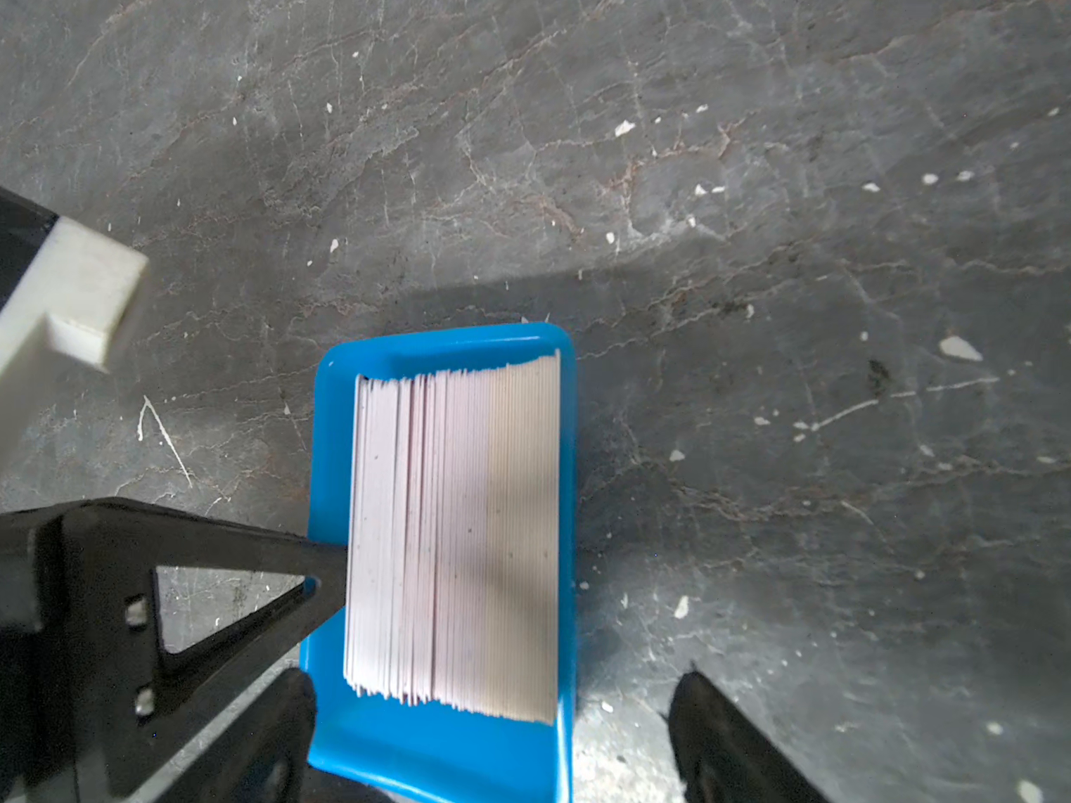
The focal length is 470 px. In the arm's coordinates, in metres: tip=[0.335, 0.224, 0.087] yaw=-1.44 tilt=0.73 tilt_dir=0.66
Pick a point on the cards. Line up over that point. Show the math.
Cards: at (454, 539)
Going straight down, the gripper lands at: (543, 656)
Gap right in the image ≈ -0.024 m
Gap up in the image ≈ 0.025 m
Image right, in the arm's axes = (cos(yaw), sin(yaw)) = (cos(-1.44), sin(-1.44)) = (0.130, -0.991)
Image up, in the arm's axes = (-sin(yaw), cos(yaw)) = (0.991, 0.130)
Move = gap right × image right + gap up × image up = -0.024 × (0.130, -0.991) + 0.025 × (0.991, 0.130) = (0.022, 0.027) m
New position = tip + move = (0.335, 0.224) + (0.022, 0.027) = (0.357, 0.251) m
Distance to move = √(0.022² + 0.027²) = 0.035 m
Lined up to begin with (within 0.02 m)? 0.035 ≥ 0.02, so no
